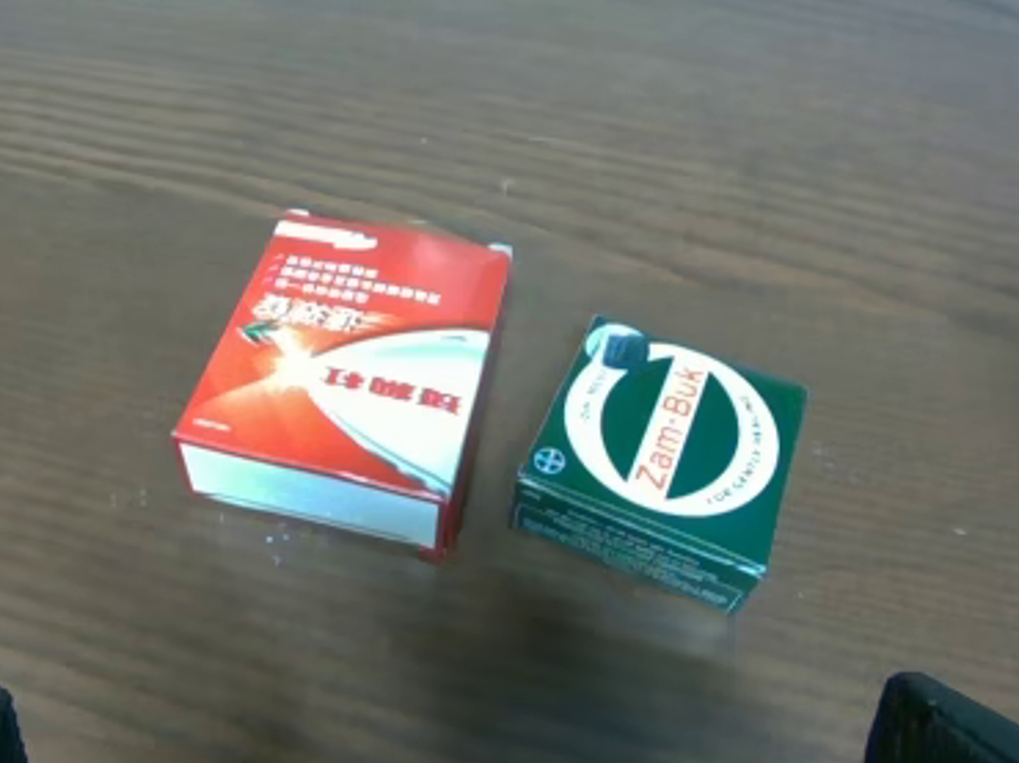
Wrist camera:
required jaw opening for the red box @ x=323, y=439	3 in
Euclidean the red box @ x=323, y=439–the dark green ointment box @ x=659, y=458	3 in
